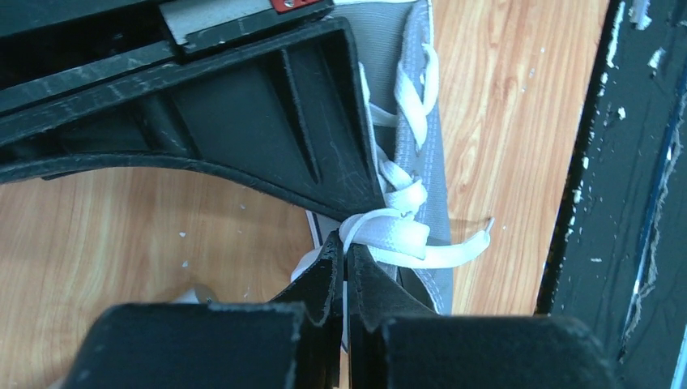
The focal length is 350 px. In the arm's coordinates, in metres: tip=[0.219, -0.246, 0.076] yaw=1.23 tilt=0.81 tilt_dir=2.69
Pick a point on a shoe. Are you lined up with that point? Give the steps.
Shoe: pixel (404, 231)
Spot straight below the gripper: (333, 216)
Offset right in the image ≈ 0.018 m
Offset up in the image ≈ 0.007 m (measured in the arm's xy plane; from this camera angle, the point appears below the landing spot)
Image right, in the arm's axes = (cos(yaw), sin(yaw)) = (cos(1.23), sin(1.23)) = (0.334, 0.942)
Image up, in the arm's axes = (-sin(yaw), cos(yaw)) = (-0.942, 0.334)
Move = offset right × image right + offset up × image up = 0.018 × (0.334, 0.942) + 0.007 × (-0.942, 0.334) = (-0.001, 0.019) m
New position = tip + move = (0.219, -0.246) + (-0.001, 0.019) = (0.218, -0.227) m
Distance to move = √((-0.001)² + 0.019²) = 0.019 m
Lined up (within 0.02 m)? 0.019 < 0.02, so yes
